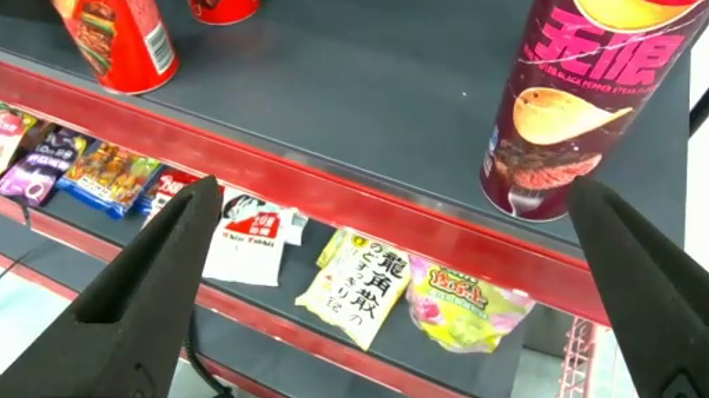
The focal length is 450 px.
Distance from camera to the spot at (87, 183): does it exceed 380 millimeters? yes
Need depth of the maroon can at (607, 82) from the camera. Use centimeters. 19.3 centimeters
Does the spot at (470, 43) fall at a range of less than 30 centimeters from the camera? no
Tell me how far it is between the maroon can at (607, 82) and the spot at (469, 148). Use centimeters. 13.4 centimeters
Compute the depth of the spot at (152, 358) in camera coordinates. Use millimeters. 85 millimeters
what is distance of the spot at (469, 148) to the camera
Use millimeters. 324 millimeters
